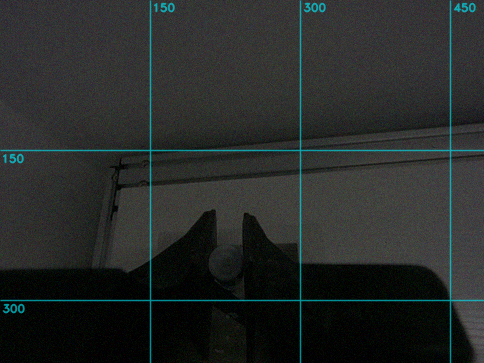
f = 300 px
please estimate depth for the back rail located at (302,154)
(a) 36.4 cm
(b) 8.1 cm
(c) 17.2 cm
(a) 36.4 cm
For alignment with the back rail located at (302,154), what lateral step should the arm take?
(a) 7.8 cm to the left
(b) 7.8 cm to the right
(b) 7.8 cm to the right
